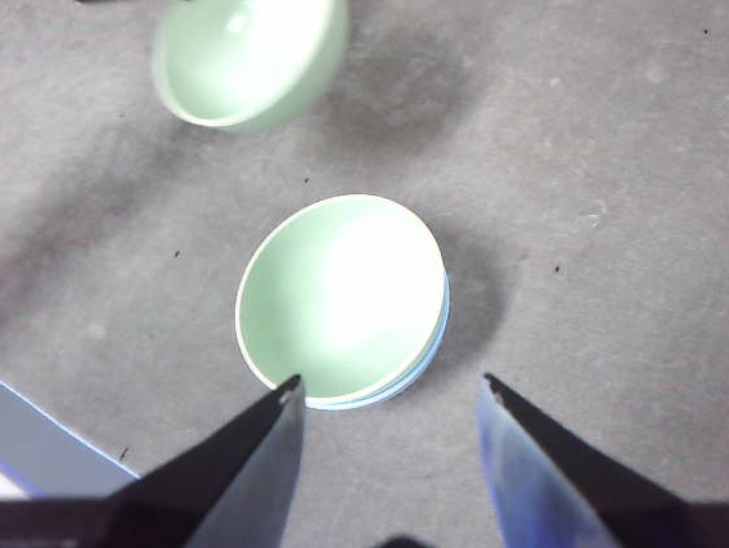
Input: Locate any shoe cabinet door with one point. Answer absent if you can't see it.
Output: absent
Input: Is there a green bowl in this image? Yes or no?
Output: Yes
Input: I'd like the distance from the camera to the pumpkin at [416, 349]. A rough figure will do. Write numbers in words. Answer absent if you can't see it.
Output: absent
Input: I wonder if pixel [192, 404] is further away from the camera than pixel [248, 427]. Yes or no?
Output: Yes
